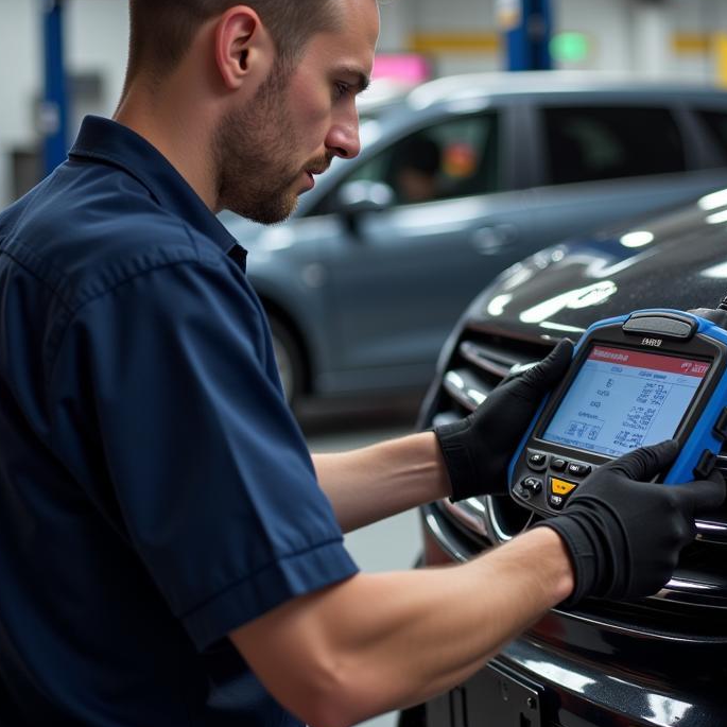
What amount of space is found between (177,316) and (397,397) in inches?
229

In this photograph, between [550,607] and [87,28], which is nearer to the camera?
[550,607]

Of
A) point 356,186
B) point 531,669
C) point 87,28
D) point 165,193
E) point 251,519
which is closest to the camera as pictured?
point 251,519

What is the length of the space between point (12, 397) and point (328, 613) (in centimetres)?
33

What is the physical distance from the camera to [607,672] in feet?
4.99

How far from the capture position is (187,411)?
105 centimetres

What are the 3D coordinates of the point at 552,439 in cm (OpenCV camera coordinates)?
(22, 9, 155)

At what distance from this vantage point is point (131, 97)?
127cm

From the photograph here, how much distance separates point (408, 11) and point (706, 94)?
482 inches

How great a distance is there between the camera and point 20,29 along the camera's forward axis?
53.4ft

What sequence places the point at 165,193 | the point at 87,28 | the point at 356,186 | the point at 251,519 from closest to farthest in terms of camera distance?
the point at 251,519 < the point at 165,193 < the point at 356,186 < the point at 87,28

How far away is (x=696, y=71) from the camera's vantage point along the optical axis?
19041 mm

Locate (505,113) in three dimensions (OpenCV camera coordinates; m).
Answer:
(0.64, -1.12, 5.90)

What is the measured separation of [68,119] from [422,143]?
858 centimetres

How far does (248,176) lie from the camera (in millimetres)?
1281

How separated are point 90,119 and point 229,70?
0.52 ft

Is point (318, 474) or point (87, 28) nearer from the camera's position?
point (318, 474)

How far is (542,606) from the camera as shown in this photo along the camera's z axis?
1182mm

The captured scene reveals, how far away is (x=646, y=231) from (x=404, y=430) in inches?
152

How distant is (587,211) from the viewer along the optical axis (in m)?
5.89

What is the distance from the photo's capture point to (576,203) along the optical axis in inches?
232

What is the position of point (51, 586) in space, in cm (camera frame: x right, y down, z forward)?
(-26, 19, 115)

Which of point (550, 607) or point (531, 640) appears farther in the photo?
point (531, 640)
